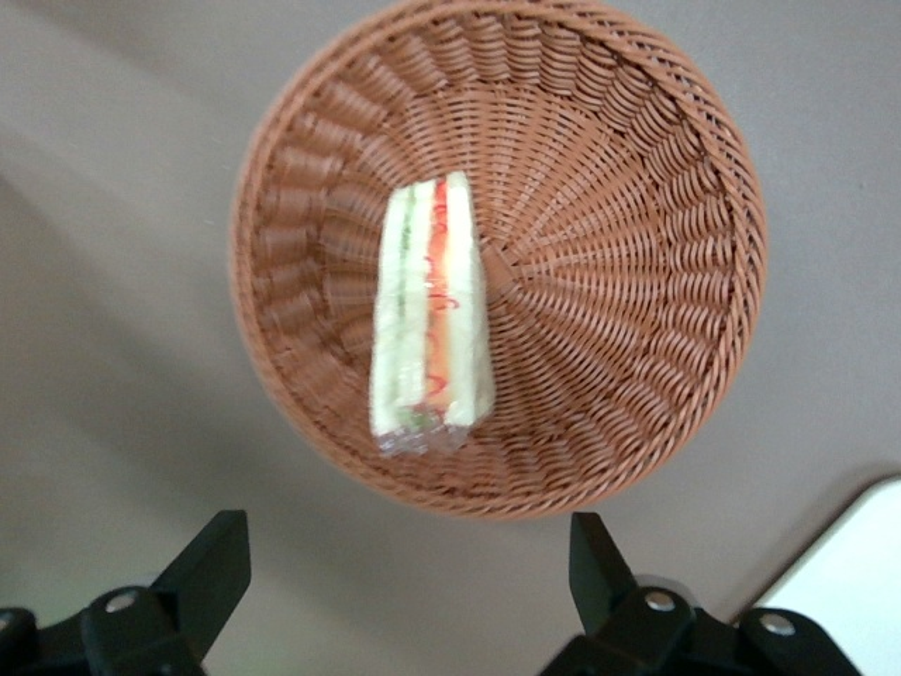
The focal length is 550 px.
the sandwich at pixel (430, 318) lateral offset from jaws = Right: 0.001m
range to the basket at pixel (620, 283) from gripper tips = 0.218m
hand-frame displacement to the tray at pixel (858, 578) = Right: 0.290m, then down: 0.140m, then forward: 0.187m
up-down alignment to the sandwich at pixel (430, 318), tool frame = Up: 0.047m
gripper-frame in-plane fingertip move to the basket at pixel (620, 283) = Right: 0.113m, then up: 0.061m
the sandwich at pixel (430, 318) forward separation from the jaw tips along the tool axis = 0.113m
